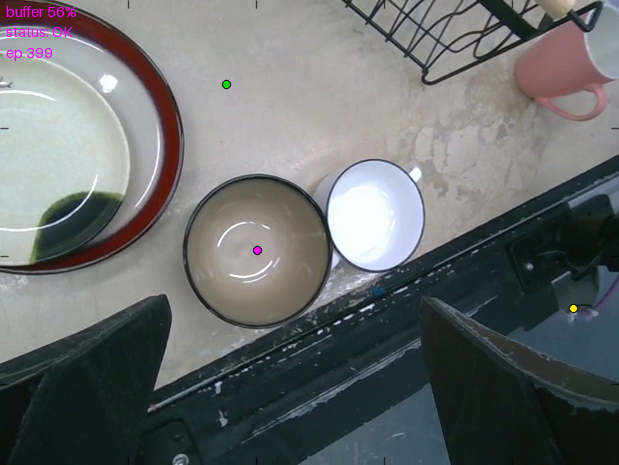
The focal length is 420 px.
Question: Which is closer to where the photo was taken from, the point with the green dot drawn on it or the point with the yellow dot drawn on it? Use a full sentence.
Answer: For the point with the green dot drawn on it versus the point with the yellow dot drawn on it, closer to the camera is the point with the green dot drawn on it.

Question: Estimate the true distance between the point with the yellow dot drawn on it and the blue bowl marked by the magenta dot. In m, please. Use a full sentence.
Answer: The point with the yellow dot drawn on it and the blue bowl marked by the magenta dot sit about 0.433 metres from each other.

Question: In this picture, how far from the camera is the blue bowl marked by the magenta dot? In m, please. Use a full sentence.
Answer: Relative to the camera, the blue bowl marked by the magenta dot sits at a depth of 0.399 metres.

